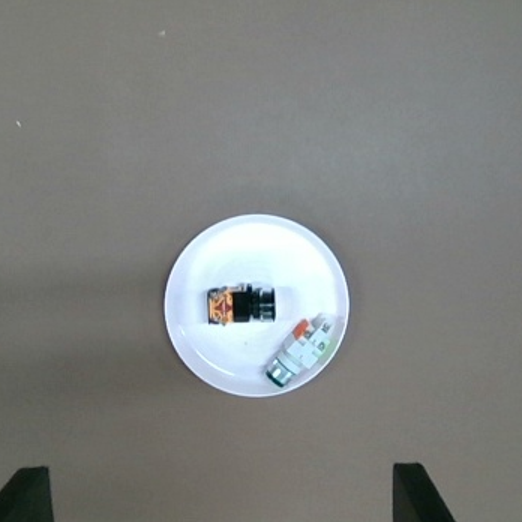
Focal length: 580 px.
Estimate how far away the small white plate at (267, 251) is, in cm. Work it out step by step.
Physical size: about 18.4 cm
Edges: (165, 306), (348, 306)
Apparent size = 348 - 165 = 183 px
Depth = focal length * physical size / apparent size = 580 * 18.4 / 183 = 58.3 cm
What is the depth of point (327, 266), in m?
0.586
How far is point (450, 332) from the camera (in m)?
0.604
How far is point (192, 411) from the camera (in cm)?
60.5
